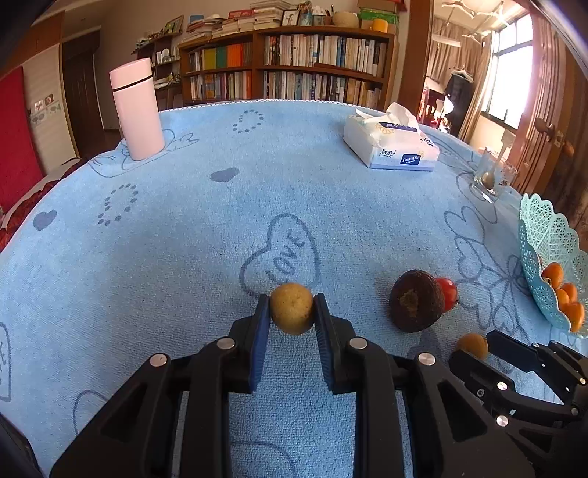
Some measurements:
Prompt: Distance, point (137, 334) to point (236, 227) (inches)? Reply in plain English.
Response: From point (137, 334) to point (236, 227) it is 4.6 inches.

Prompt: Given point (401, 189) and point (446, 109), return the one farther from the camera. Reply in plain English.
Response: From the camera's viewpoint, the farther of point (401, 189) and point (446, 109) is point (446, 109).

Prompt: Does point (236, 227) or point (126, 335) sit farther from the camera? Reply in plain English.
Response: Comparing point (236, 227) with point (126, 335), the object at greater depth is point (236, 227).

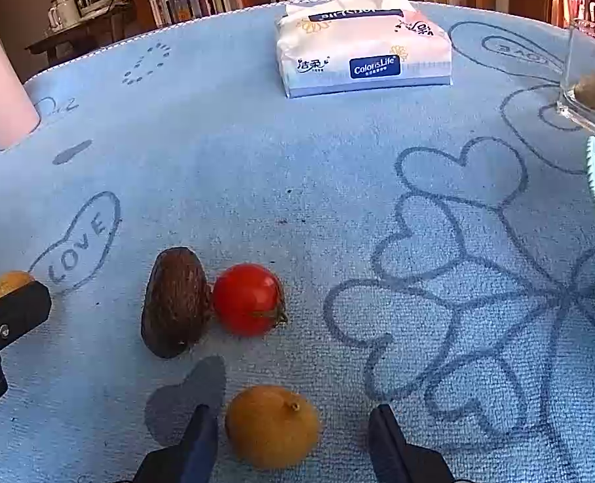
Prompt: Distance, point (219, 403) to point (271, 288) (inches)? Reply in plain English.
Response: From point (219, 403) to point (271, 288) it is 1.8 inches.

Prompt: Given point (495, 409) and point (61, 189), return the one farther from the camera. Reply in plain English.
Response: From the camera's viewpoint, the farther of point (495, 409) and point (61, 189) is point (61, 189).

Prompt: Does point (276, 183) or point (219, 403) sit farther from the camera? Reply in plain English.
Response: Comparing point (276, 183) with point (219, 403), the object at greater depth is point (276, 183).

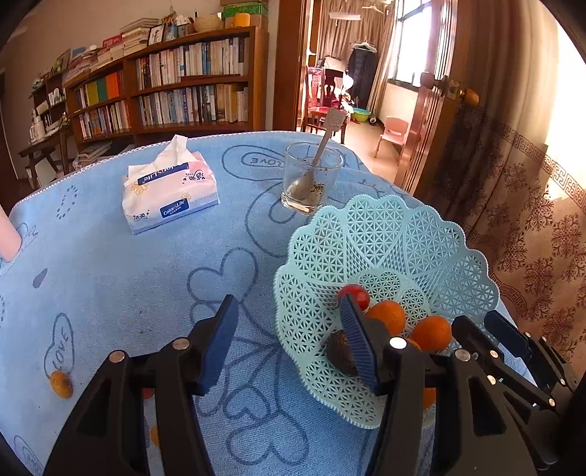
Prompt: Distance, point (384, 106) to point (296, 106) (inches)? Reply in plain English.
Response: From point (384, 106) to point (296, 106) it is 130.3 inches.

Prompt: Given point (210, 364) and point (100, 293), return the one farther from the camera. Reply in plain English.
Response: From the camera's viewpoint, the farther of point (210, 364) and point (100, 293) is point (100, 293).

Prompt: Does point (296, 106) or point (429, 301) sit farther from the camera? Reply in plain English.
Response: Comparing point (296, 106) with point (429, 301), the object at greater depth is point (296, 106).

